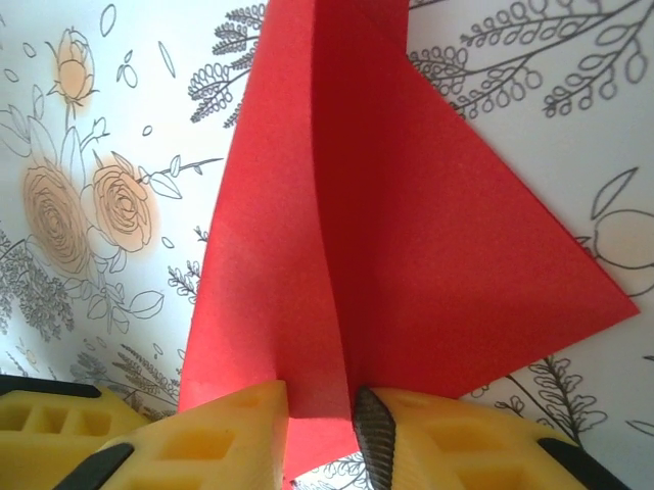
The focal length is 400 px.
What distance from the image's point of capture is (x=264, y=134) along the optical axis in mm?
74

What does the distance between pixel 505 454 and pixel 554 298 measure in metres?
0.025

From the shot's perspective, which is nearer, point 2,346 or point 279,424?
point 279,424

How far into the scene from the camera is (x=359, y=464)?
3.87 inches

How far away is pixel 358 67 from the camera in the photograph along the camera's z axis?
6.5 centimetres

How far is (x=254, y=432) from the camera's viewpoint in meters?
0.066

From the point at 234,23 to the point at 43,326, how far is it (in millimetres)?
160

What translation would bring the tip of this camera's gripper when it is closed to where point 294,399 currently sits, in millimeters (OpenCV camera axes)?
(-10, 1, 1)

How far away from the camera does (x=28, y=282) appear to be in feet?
0.541

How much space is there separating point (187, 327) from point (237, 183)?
0.057m

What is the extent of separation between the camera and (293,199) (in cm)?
7.6

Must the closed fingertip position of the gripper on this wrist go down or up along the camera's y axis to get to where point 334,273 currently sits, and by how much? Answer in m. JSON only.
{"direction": "up", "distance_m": 0.030}

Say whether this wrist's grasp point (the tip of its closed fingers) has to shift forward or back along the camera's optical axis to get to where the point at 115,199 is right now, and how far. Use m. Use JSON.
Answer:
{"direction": "forward", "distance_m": 0.023}

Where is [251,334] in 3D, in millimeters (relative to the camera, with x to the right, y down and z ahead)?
(-18, 21, 92)

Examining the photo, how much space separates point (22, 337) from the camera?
18.6cm

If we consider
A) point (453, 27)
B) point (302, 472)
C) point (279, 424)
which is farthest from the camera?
point (302, 472)

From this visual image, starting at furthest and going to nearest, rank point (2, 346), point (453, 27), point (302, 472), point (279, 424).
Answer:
point (2, 346)
point (302, 472)
point (279, 424)
point (453, 27)

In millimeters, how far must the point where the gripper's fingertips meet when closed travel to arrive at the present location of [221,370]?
30

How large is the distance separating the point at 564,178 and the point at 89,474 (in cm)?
8.1

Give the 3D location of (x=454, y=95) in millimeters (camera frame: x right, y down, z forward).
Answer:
(20, -24, 63)

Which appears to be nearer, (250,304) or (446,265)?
(446,265)

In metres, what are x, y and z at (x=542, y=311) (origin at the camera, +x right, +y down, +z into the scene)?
(0.035, 0.011, 0.065)

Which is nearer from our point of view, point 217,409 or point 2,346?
point 217,409

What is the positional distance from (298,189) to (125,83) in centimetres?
6.1

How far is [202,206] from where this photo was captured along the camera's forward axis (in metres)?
0.099

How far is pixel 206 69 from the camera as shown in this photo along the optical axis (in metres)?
0.086

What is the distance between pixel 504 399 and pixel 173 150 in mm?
92
